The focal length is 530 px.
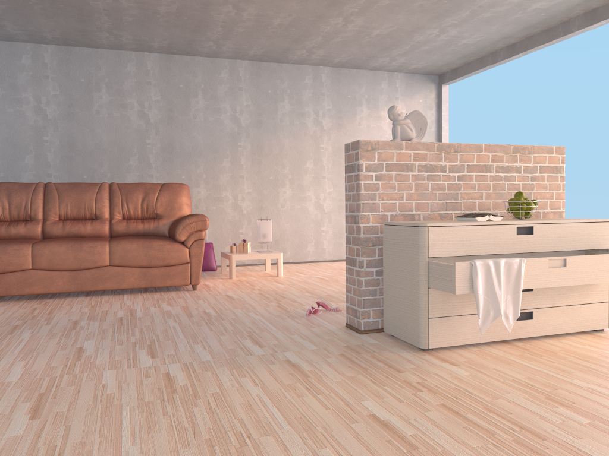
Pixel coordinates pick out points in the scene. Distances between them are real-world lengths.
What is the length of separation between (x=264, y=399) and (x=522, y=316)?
1495 mm

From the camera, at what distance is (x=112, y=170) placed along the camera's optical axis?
5864 mm

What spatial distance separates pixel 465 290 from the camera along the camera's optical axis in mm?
2298

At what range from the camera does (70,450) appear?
152 cm

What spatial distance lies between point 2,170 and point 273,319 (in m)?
3.89

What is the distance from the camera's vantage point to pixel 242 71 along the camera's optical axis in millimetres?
6304

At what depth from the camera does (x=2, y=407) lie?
1868mm

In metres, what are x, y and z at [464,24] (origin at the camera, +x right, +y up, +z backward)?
(1.56, 1.99, -5.14)

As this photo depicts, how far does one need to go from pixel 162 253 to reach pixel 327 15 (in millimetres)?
2629

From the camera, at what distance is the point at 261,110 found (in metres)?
6.39

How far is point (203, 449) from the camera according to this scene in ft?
4.98

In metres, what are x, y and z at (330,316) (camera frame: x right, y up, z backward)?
(0.16, -0.56, -3.36)

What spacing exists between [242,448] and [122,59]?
17.5ft

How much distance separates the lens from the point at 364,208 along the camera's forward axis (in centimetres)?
286

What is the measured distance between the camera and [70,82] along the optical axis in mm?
5699

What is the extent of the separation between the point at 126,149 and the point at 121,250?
2.02 metres

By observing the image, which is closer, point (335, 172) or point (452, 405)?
point (452, 405)

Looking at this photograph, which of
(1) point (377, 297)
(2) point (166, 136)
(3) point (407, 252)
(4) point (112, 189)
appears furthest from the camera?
(2) point (166, 136)

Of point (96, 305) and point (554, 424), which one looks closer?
point (554, 424)

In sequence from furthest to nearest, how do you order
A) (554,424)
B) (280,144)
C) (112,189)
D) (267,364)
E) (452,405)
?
(280,144) > (112,189) > (267,364) > (452,405) > (554,424)

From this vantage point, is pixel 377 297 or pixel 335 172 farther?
pixel 335 172

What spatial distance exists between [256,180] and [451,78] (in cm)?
290

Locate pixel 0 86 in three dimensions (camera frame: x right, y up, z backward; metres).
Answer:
(-3.16, 1.48, -5.49)
